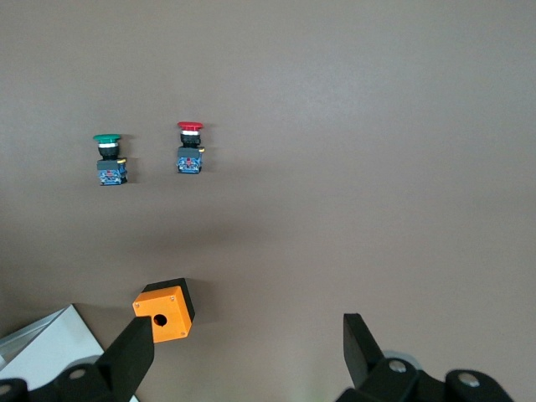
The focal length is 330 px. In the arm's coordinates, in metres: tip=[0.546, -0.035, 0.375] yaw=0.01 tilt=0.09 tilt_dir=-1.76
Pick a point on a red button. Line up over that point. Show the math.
Red button: pixel (189, 150)
Going straight down, the gripper lands at: (265, 190)
Error right in the picture ~ -0.114 m
Error up in the picture ~ 0.068 m
Picture right, in the arm's axes = (cos(yaw), sin(yaw)) = (cos(0.01), sin(0.01)) = (1.000, 0.010)
Picture up, in the arm's axes = (-sin(yaw), cos(yaw)) = (-0.010, 1.000)
Move = error right * picture right + error up * picture up = -0.114 * (1.000, 0.010) + 0.068 * (-0.010, 1.000) = (-0.115, 0.067) m
Goal = tip + move = (0.546, -0.035) + (-0.115, 0.067) = (0.431, 0.032) m
Length of the move = sqrt((-0.115)**2 + 0.067**2) = 0.133 m
Lined up already (within 0.02 m)? 0.133 >= 0.02, so no
